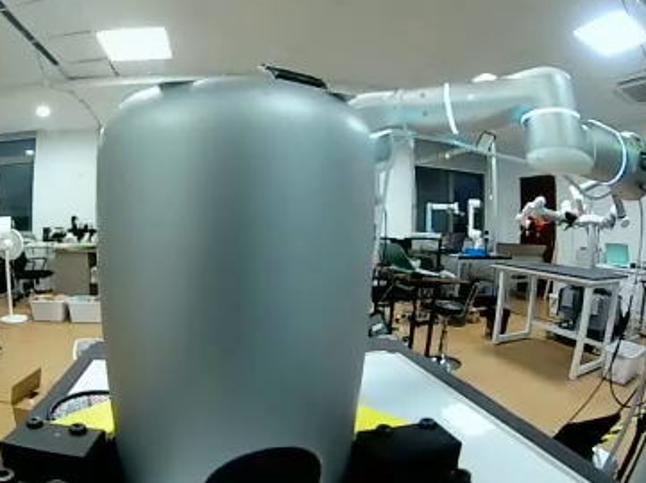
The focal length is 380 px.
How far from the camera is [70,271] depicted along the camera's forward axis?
3441 mm

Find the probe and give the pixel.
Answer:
(238, 381)

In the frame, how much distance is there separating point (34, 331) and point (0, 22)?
2.743 meters

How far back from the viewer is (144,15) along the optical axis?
2269mm

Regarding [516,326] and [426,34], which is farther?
[516,326]

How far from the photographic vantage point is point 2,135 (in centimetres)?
413.4

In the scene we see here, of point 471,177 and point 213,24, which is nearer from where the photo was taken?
point 213,24

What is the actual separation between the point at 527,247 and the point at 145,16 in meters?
5.625

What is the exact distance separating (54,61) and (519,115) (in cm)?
375.7

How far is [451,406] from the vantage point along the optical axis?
49.3cm

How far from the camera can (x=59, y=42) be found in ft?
7.521

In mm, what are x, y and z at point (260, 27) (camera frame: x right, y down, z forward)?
(-424, -1768, 2741)

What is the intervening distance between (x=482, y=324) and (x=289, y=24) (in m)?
3.612

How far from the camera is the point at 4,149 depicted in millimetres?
4179

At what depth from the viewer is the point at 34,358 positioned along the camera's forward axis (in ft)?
6.829

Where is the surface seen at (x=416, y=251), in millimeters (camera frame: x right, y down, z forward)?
(1110, 105, 4403)

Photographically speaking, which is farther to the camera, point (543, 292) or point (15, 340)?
point (543, 292)

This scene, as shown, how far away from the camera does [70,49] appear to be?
2.466 meters
